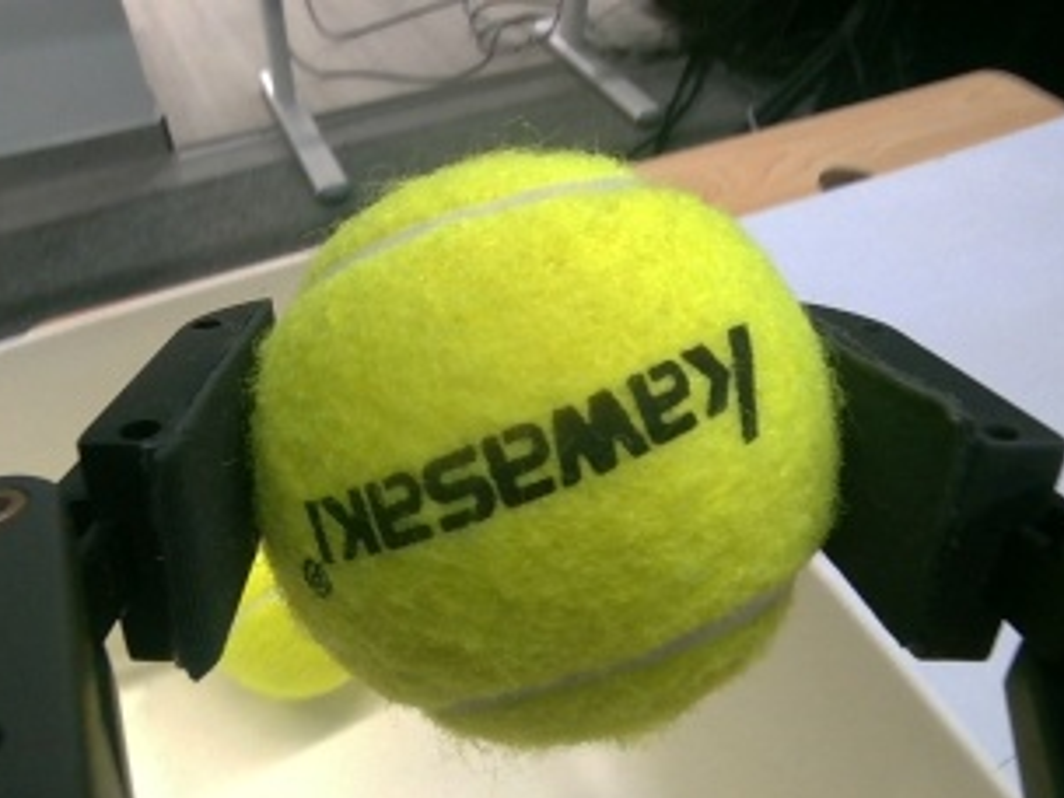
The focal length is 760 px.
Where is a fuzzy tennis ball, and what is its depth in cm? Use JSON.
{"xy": [547, 449], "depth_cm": 5.7}
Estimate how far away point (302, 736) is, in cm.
26.0
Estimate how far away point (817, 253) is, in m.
0.455
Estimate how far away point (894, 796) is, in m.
0.151
